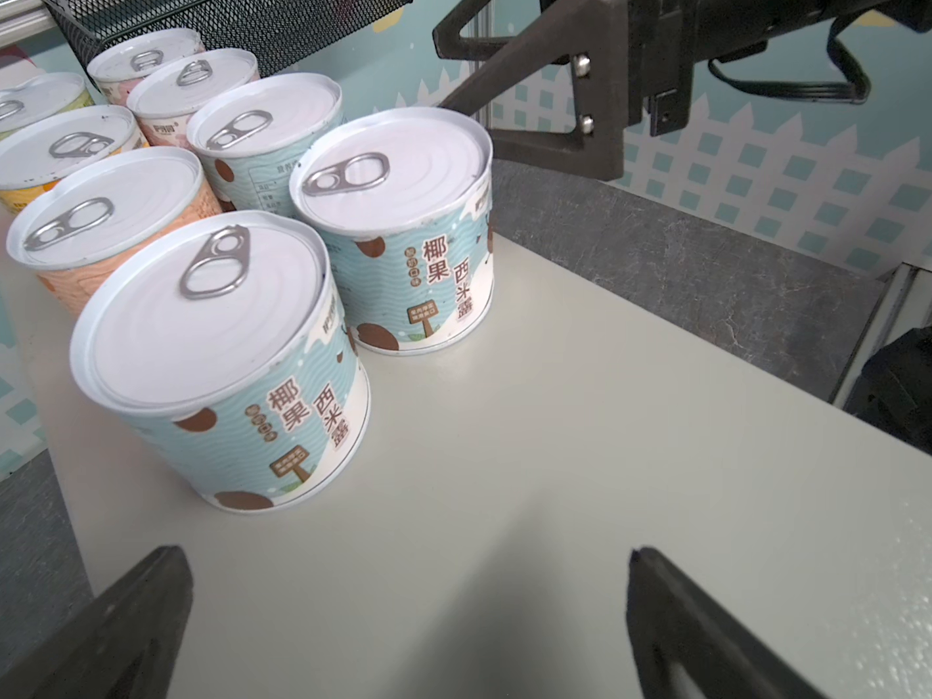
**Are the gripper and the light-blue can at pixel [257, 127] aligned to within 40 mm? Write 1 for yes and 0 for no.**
0

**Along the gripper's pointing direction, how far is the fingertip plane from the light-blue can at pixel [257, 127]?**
The light-blue can at pixel [257, 127]: 157 mm.

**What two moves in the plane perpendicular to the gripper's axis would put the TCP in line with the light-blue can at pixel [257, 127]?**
It's 64 mm left and 72 mm up.

